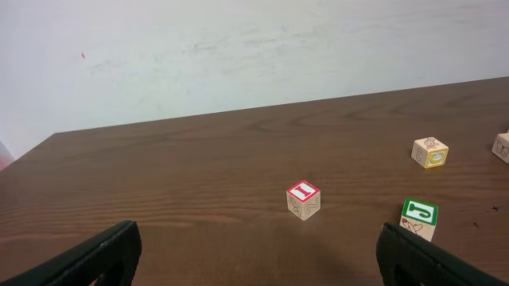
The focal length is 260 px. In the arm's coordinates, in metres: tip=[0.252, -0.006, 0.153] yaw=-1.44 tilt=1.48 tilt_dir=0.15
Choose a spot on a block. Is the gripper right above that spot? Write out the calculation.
Block: pixel (303, 194)
Going straight down, the gripper lands: below the picture
Offset right in the picture ~ 0.037 m
Offset up in the picture ~ 0.167 m
Picture right, in the arm's axes = (cos(yaw), sin(yaw)) = (cos(-1.44), sin(-1.44)) = (0.130, -0.991)
Picture up, in the arm's axes = (-sin(yaw), cos(yaw)) = (0.991, 0.130)
Move = offset right * picture right + offset up * picture up = 0.037 * (0.130, -0.991) + 0.167 * (0.991, 0.130) = (0.170, -0.015) m
New position = tip + move = (0.252, -0.006) + (0.170, -0.015) = (0.422, -0.021) m
Length of the move = sqrt(0.170**2 + (-0.015)**2) = 0.171 m
Lined up (within 0.02 m)? 0.171 >= 0.02, so no
